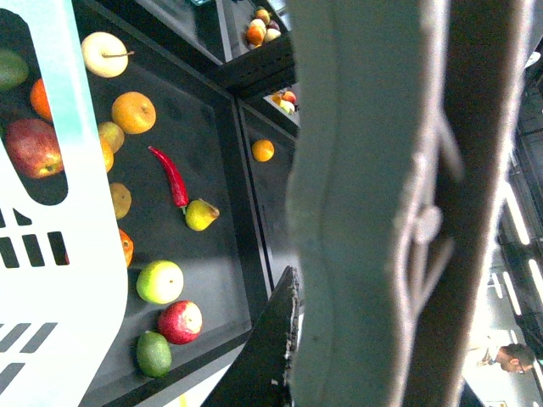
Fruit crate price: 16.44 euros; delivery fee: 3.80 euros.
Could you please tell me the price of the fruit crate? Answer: The fruit crate costs 16.44 euros.
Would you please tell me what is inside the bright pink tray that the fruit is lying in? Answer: The tray is dark grey or black, not pink; it holds fruit and a chilli.
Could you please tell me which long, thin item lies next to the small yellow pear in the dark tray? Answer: A red chilli.
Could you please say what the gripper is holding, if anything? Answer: It doesn't appear to be holding anything.
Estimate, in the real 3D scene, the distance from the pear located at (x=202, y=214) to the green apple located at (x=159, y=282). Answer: About 20.5 cm apart.
